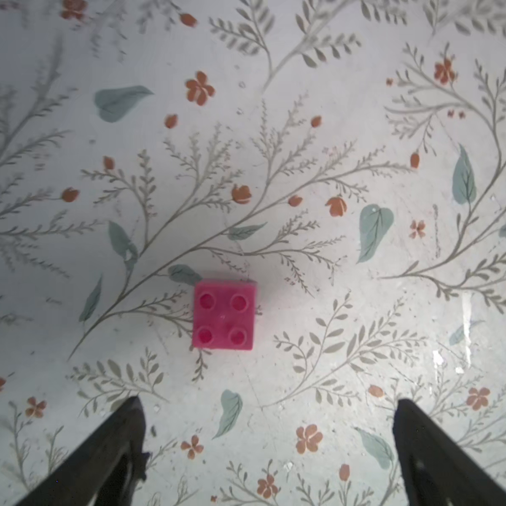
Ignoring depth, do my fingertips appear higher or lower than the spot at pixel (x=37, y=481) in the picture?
higher
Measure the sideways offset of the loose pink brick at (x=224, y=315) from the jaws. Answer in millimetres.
left by 27 mm
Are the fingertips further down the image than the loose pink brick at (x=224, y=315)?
yes
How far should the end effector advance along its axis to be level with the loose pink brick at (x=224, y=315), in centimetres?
about 5.4 cm
